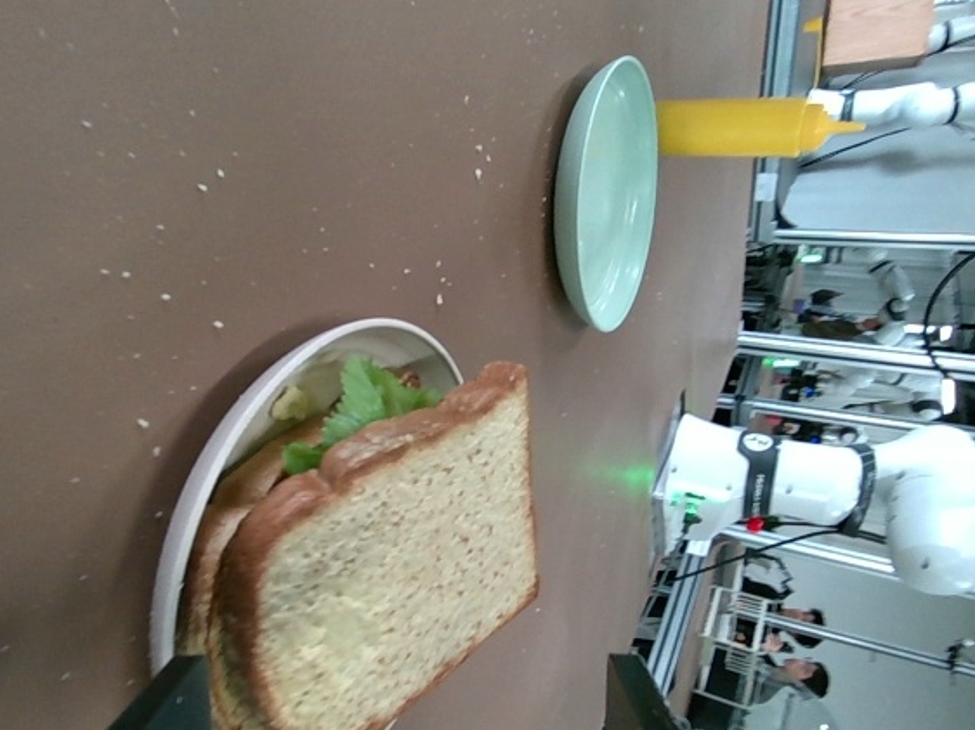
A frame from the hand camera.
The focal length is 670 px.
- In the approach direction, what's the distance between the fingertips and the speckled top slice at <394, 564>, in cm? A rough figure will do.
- Approximately 8 centimeters.
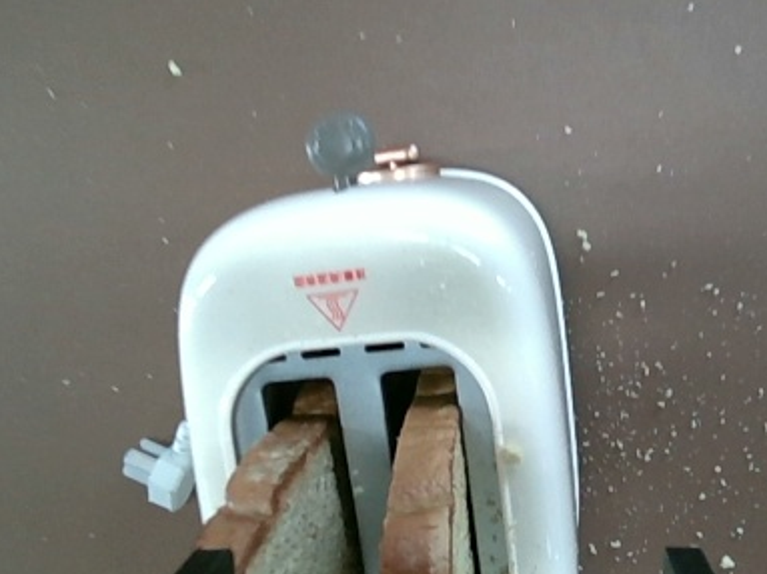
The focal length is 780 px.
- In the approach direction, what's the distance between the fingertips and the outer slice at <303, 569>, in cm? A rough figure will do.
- Approximately 7 centimeters.
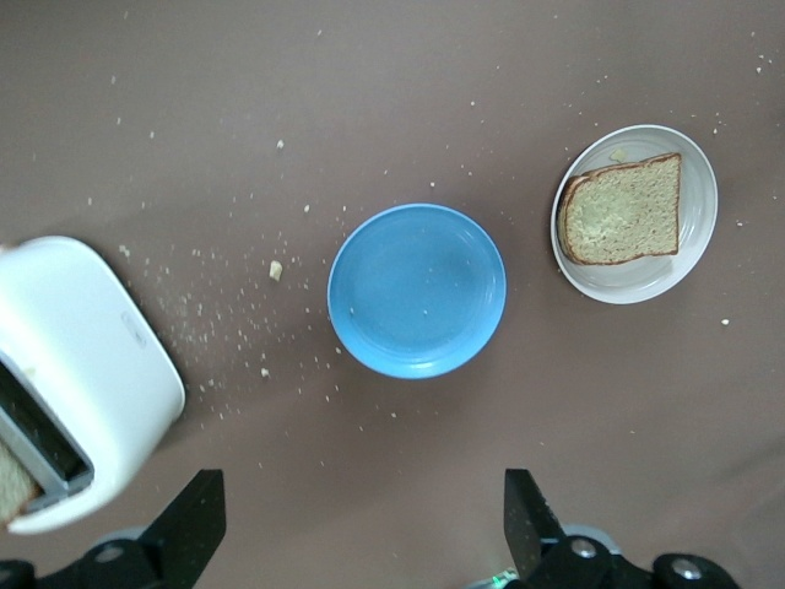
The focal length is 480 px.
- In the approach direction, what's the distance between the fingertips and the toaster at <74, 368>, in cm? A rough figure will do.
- Approximately 21 centimeters.
